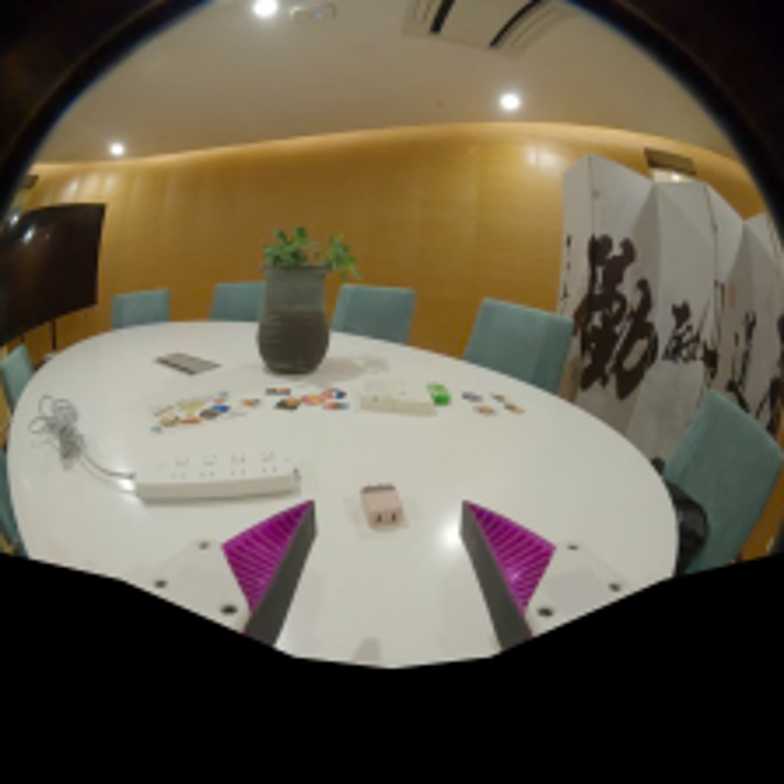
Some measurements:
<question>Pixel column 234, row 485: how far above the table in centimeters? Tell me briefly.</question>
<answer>Pixel column 234, row 485 is 2.4 cm above the table.</answer>
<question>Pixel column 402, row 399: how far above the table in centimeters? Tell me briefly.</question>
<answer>Measured up from the table, pixel column 402, row 399 is at 2.6 cm.</answer>
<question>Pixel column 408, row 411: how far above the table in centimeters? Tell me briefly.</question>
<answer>Pixel column 408, row 411 is 0.0 cm above the table.</answer>
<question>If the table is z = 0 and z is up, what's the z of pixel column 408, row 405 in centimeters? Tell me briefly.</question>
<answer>Pixel column 408, row 405 is 1.6 cm above the table.</answer>
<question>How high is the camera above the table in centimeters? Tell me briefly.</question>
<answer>The camera is 25.9 cm above the table.</answer>
